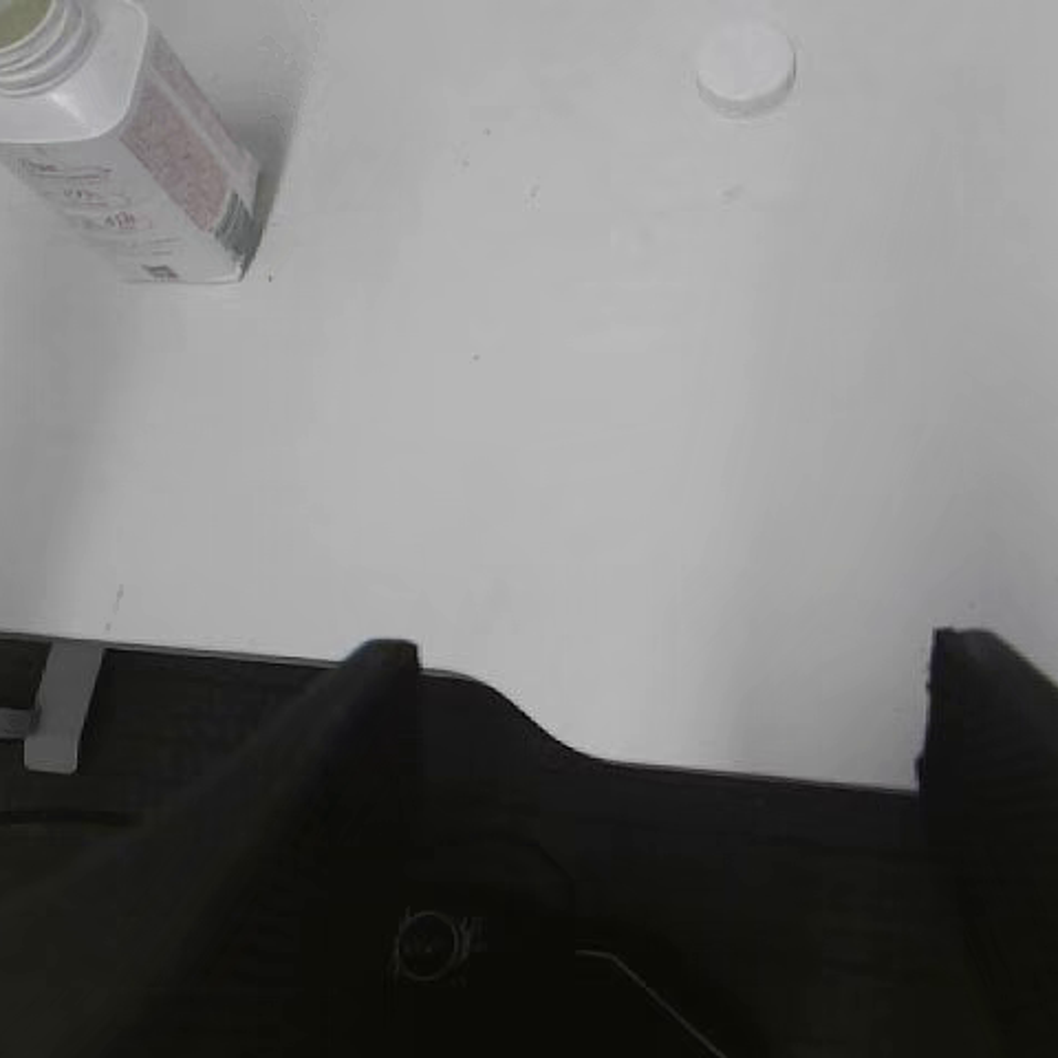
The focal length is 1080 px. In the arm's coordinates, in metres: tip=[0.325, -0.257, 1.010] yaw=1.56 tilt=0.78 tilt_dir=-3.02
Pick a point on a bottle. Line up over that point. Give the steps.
Bottle: pixel (91, 111)
Spot straight below the gripper: (789, 862)
Error right in the image ≈ -0.205 m
Error up in the image ≈ 0.221 m
Image right, in the arm's axes = (cos(yaw), sin(yaw)) = (cos(1.56), sin(1.56)) = (0.011, 1.000)
Image up, in the arm's axes = (-sin(yaw), cos(yaw)) = (-1.000, 0.011)
Move = error right × image right + error up × image up = -0.205 × (0.011, 1.000) + 0.221 × (-1.000, 0.011) = (-0.223, -0.203) m
Target = tip + move = (0.325, -0.257) + (-0.223, -0.203) = (0.102, -0.460) m
Distance to move = √((-0.223)² + (-0.203)²) = 0.302 m
Lined up to begin with (within 0.02 m)? 0.302 ≥ 0.02, so no
